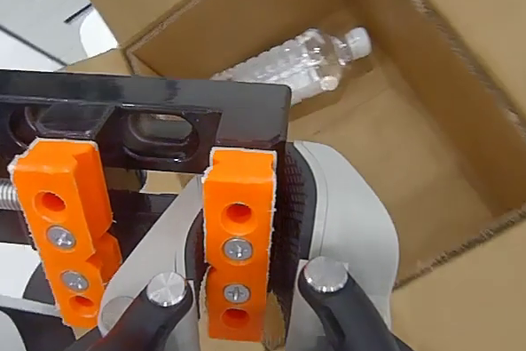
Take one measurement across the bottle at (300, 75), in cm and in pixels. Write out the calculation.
True size ≈ 6.6 cm
Endpoints: (284, 42), (311, 97)
Apparent size = √((311 - 284)² + (97 - 42)²) = 61 px
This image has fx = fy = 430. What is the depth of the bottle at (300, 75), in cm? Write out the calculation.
Depth = focal length × true size / apparent size = 430 × 6.6 / 61 = 46.5 cm
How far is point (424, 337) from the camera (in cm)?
26.6
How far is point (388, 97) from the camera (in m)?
0.47
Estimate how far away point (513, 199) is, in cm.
35.2
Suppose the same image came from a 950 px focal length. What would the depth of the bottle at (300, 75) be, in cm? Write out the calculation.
Depth = focal length × true size / apparent size = 950 × 6.6 / 61 = 102.8 cm
